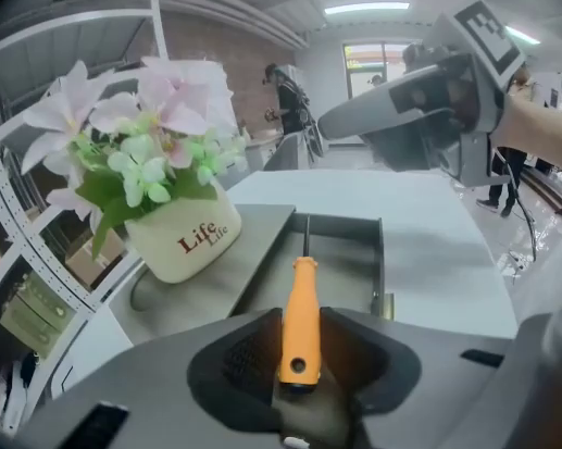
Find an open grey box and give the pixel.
column 364, row 237

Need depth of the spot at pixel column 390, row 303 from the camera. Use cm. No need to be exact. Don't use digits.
Twelve centimetres.

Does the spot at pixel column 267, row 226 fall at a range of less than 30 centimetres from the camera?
Yep.

